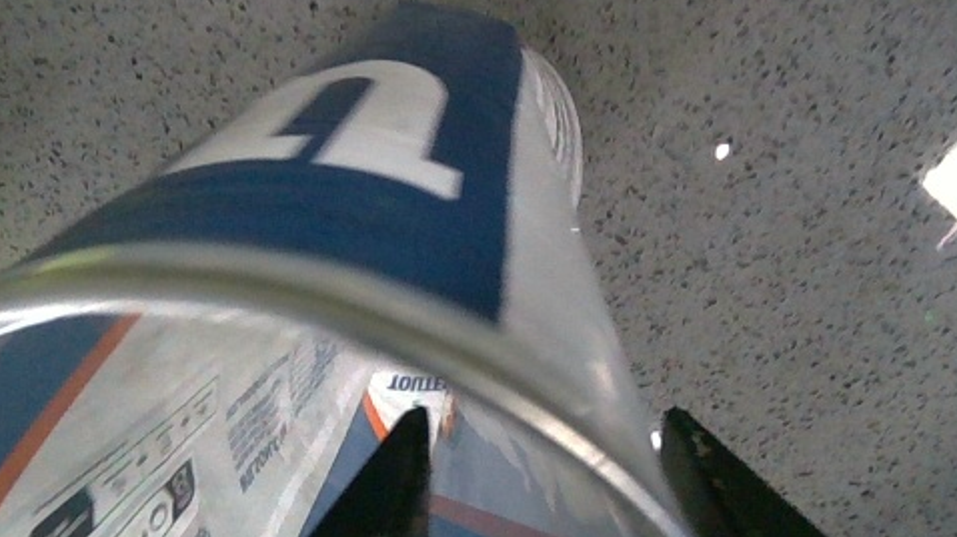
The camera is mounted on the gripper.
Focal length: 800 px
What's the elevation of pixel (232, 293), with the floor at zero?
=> approximately 19.1 centimeters
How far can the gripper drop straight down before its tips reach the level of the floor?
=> approximately 16.4 centimeters
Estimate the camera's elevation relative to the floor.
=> approximately 25.3 centimeters
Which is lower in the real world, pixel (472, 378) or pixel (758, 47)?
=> pixel (758, 47)
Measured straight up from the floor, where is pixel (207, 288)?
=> approximately 19.1 centimeters
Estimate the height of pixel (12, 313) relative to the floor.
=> approximately 19.2 centimeters
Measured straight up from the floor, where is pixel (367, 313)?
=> approximately 19.1 centimeters
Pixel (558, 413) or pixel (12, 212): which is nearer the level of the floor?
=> pixel (12, 212)
